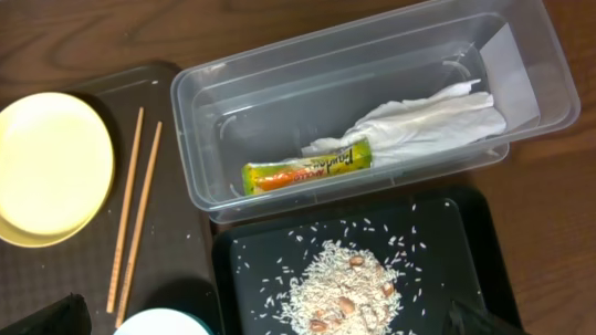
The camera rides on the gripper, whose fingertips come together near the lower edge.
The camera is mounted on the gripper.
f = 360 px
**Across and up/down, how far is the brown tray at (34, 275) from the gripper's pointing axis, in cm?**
To line the gripper up with the brown tray at (34, 275) in its own frame, it should move 27.0 cm left and 18.9 cm down.

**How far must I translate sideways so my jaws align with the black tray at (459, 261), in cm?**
My estimate is 19.9 cm right.

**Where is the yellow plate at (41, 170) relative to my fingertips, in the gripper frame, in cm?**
It's 27.3 cm left, 8.1 cm down and 33.9 cm forward.

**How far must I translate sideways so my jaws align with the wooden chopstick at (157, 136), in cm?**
My estimate is 12.4 cm left.

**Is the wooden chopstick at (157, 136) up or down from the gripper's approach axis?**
Shift down.

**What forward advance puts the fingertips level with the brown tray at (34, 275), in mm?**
272 mm.

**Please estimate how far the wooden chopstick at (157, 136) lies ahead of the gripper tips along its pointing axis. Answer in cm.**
34.1 cm or so.

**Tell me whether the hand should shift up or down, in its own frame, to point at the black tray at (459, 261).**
To aim directly at the black tray at (459, 261), the end effector must shift, in its own frame, down.

